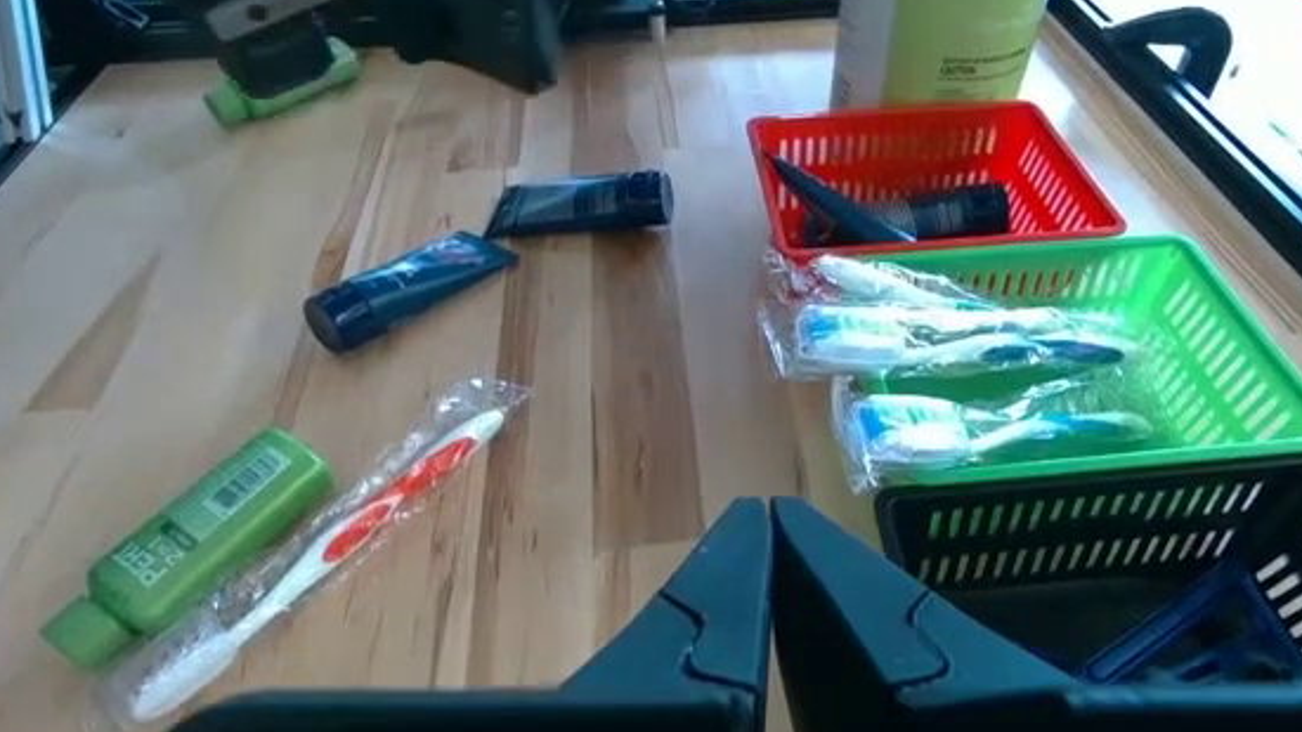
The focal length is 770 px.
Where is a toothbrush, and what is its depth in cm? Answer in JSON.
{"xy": [194, 671], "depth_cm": 25.2}
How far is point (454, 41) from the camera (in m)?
0.25
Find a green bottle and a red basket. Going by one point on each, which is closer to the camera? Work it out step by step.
Green bottle: pixel (242, 508), depth ~ 27.9 cm
Red basket: pixel (887, 154), depth ~ 40.6 cm
Depths: 27.9 < 40.6
Closer: green bottle
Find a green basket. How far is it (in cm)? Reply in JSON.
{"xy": [1218, 388], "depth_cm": 29.5}
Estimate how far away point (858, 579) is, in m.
0.08
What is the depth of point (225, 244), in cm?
41.8
